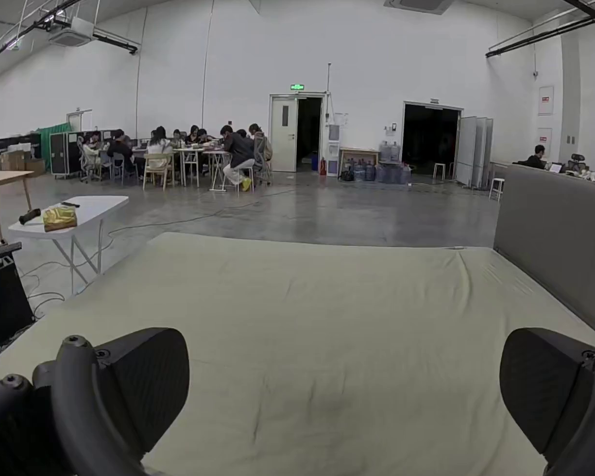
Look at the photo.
### Depth to the surface at <304, 125>, please.
[a] 39.1 feet
[b] 67.2 feet
[c] 22.7 feet
c

### So how far away from us is the surface at <321, 52> in this picture?
[a] 10.4 feet
[b] 19.6 feet
b

### What's the camera's distance to the surface at <493, 107>?
[a] 9.8 feet
[b] 34.8 feet
[c] 65.5 feet
[d] 18.4 feet
d

### Depth to the surface at <492, 43>, please.
[a] 23.1 feet
[b] 16.2 feet
b

